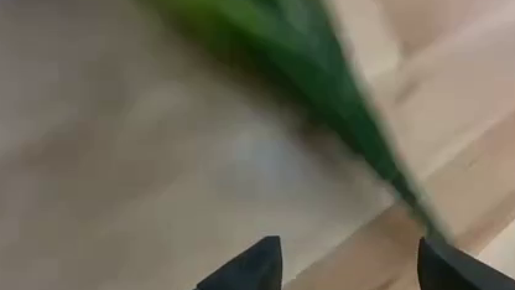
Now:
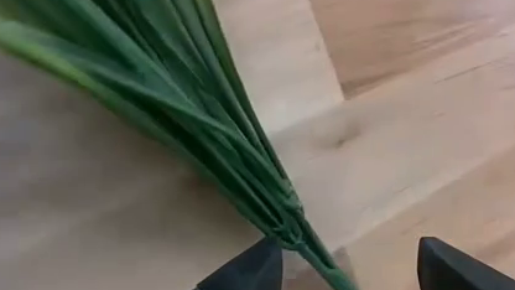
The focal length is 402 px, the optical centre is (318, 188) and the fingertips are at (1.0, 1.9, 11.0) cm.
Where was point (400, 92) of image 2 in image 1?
[443, 52]
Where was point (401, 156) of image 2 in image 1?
[448, 108]
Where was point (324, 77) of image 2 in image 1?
[386, 42]
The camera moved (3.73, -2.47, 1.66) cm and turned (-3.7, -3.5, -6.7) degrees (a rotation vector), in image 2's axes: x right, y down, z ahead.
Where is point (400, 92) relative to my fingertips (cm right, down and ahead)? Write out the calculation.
Match in image 1: (443, 52)
Lens distortion: small
Corrected for the turn = (443, 52) rotated by (3.7, 3.5, 6.7) degrees = (491, 37)
Parallax in x = 491 − 400 = 91 px
Pixels from centre = 491 − 318 = 173 px
Depth = (focal length × move right − pixels from centre × move ahead) / parallax = (402 × 3.73 − 173 × 1.66) / 91 = (1499.46 − 287.18) / 91 = 1212.28 / 91 = 13.3 cm
Right of the camera = (x − centre x) × depth / focal length = (400 − 318) × 13.3 / 402 = 2.7 cm
Down from the camera = (y − centre y) × depth / focal length = (92 − 188) × 13.3 / 402 = -3.2 cm
From the fingertips = (right, down, depth) − fingertips = (2.7, -3.2, 13.3) − (1.0, 1.9, 11.0) = (1.7, -5.1, 2.3) cm
Between the fingers? no
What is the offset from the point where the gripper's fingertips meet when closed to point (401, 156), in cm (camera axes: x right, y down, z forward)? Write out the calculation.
Match in image 1: (448, 108)
Lens distortion: small
Corrected for the turn = (448, 108) rotated by (3.7, 3.5, 6.7) degrees = (488, 96)
Parallax in x = 488 − 401 = 87 px
Pixels from centre = 488 − 318 = 170 px
Depth = (focal length × move right − pixels from centre × move ahead) / parallax = (402 × 3.73 − 170 × 1.66) / 87 = (1499.46 − 282.2) / 87 = 1217.26 / 87 = 14.0 cm
Right of the camera = (x − centre x) × depth / focal length = (401 − 318) × 14.0 / 402 = 2.9 cm
Down from the camera = (y − centre y) × depth / focal length = (156 − 188) × 14.0 / 402 = -1.1 cm
From the fingertips = (right, down, depth) − fingertips = (2.9, -1.1, 14.0) − (1.0, 1.9, 11.0) = (1.9, -3.0, 3.0) cm
Between the fingers? no
